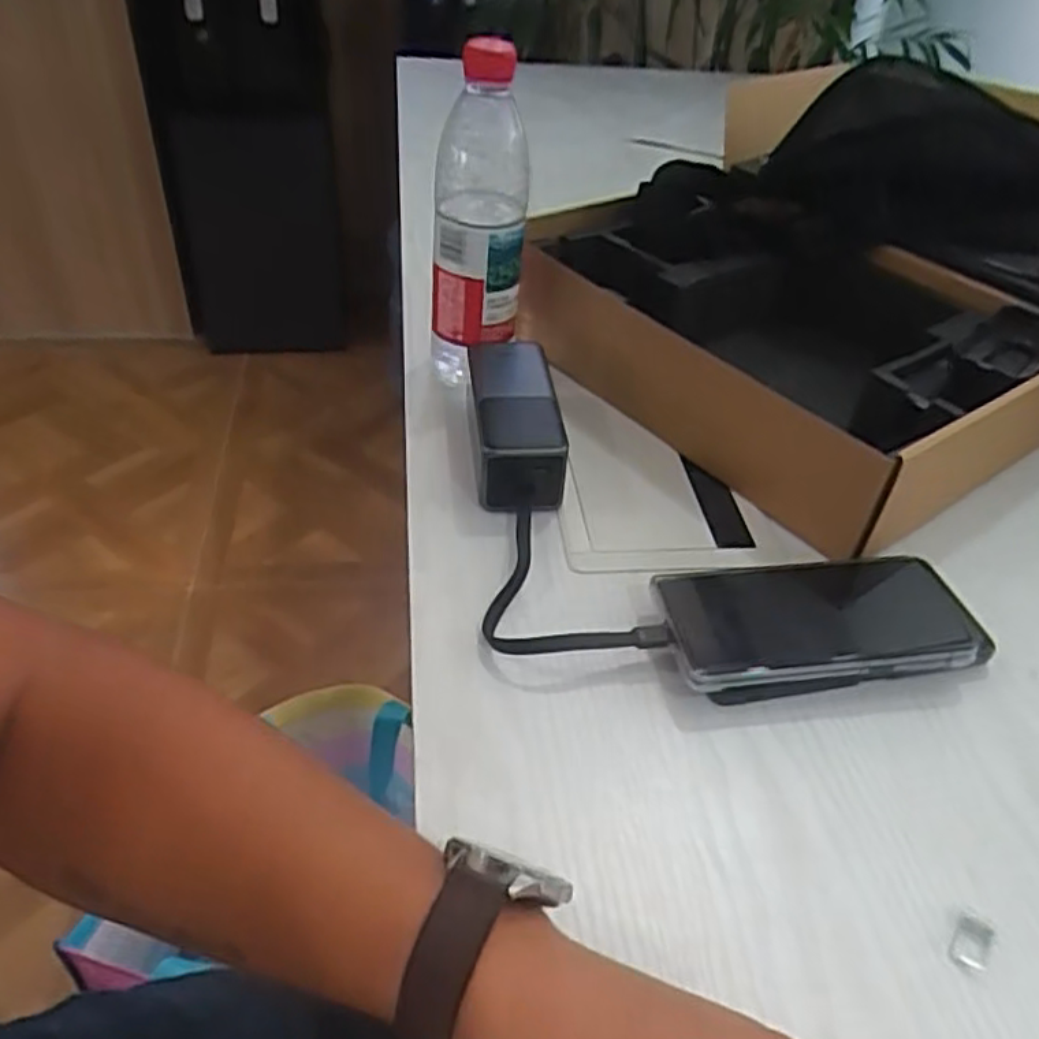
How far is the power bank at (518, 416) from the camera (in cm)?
56.5
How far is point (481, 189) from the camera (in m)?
0.55
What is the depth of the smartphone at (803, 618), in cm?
45.9
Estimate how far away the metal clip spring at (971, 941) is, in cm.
35.4
